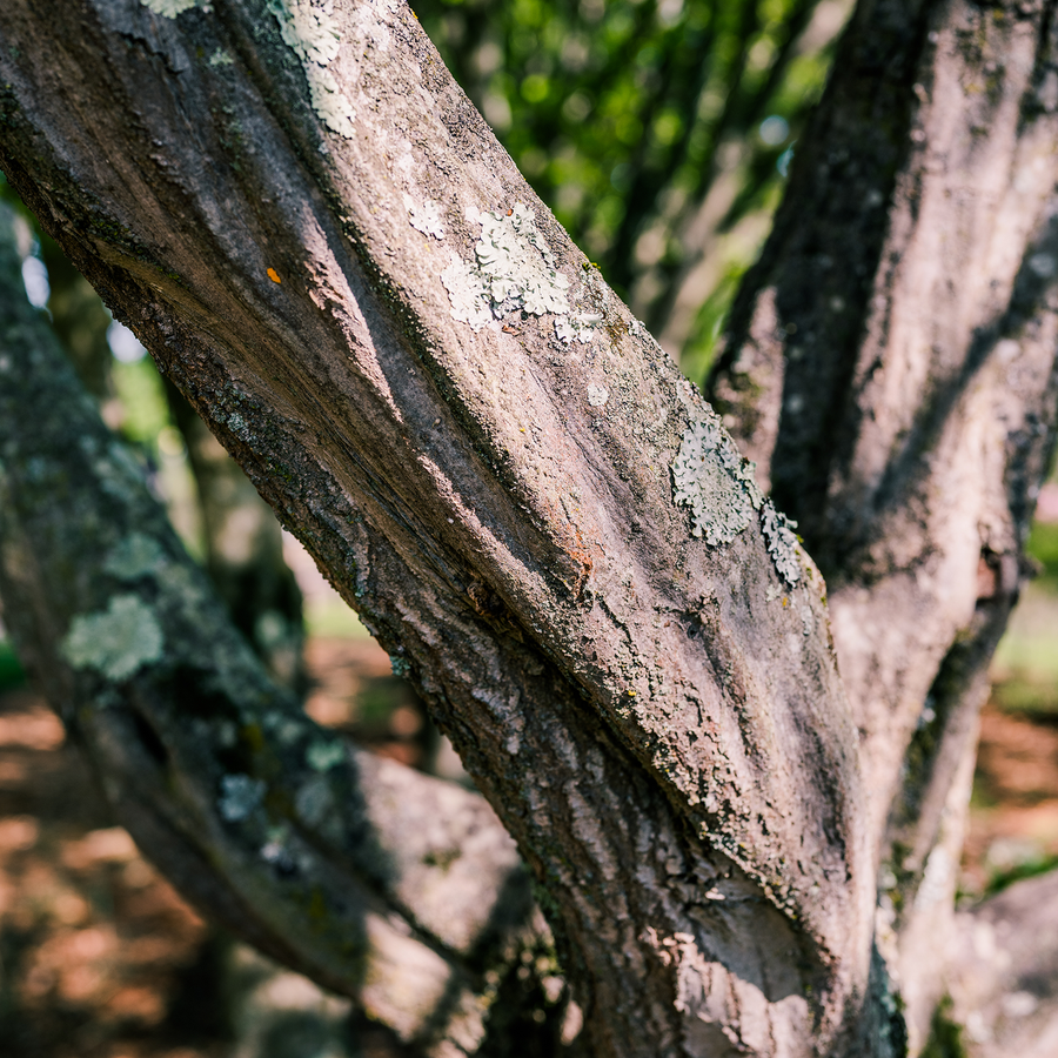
> Tell me how far into the scene the white lichen crust @ 506,272 sits, measured from the camera. I need it in inches. Leave out the unit.
12.5
> Tell me how far into the scene the point at 457,600 sits, measured from the camera. I need it in inches. Leave out the unit.
14.3
> Tell me how far into the scene the point at 794,633 sits, measured from the camera. I need it in inches. Leave out the unit.
15.1
> Tell me how far into the scene the point at 617,889 sits, measured from the camera. I need it in inches. Leave out the unit.
16.4
> Tell me how far into the scene the point at 745,522 sits, measured from the camera. I need it in inches. Leave out the unit.
14.5
